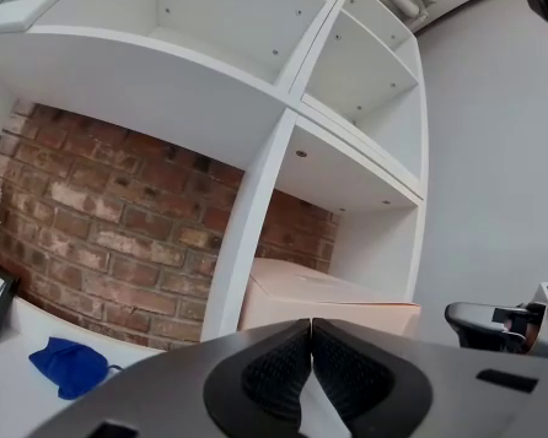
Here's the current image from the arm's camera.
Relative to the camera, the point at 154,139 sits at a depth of 40.7 cm.
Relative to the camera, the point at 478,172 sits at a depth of 36.0 cm.
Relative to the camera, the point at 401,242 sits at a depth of 26.2 cm.
